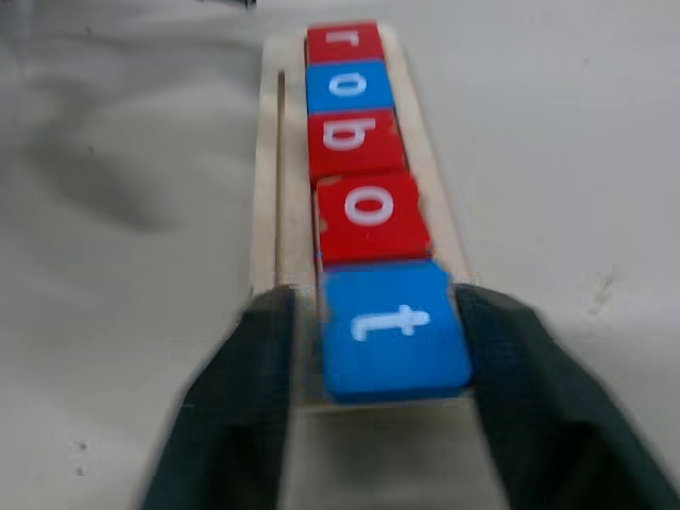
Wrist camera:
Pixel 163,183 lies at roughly 152 mm from the camera.
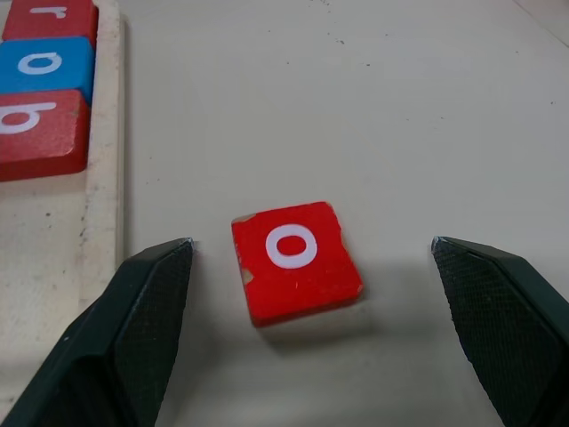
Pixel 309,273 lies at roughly 91 mm from the camera.
